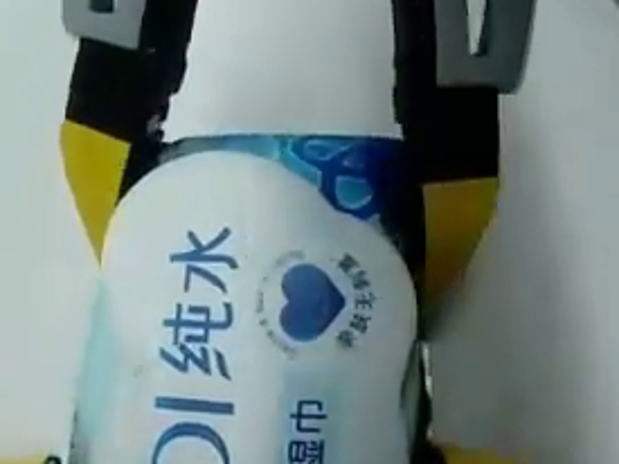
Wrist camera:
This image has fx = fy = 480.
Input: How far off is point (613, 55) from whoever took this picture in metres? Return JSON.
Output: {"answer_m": 0.243}
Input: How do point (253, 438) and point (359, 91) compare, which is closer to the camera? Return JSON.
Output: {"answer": "point (253, 438)"}
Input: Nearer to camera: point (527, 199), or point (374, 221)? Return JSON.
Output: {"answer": "point (374, 221)"}
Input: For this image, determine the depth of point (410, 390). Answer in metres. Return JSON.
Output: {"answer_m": 0.098}
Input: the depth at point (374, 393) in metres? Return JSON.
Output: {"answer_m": 0.095}
